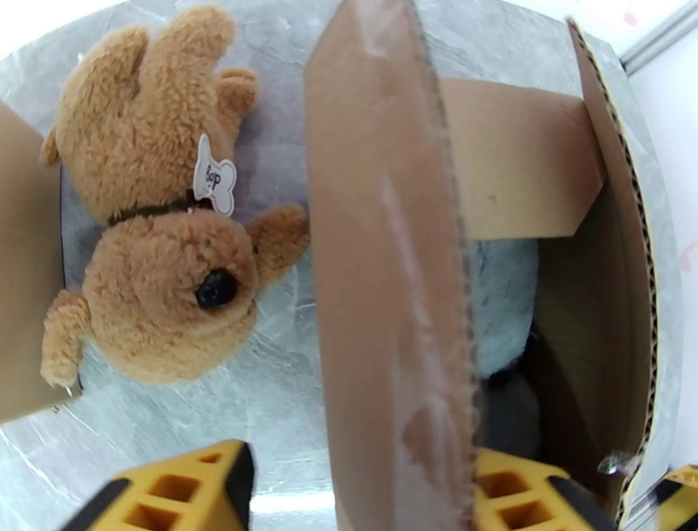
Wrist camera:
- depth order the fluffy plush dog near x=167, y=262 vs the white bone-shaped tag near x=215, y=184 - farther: the white bone-shaped tag
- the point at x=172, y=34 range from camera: 15.5 centimeters
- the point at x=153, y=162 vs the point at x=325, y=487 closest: the point at x=153, y=162
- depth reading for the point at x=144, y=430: 24.1 centimeters
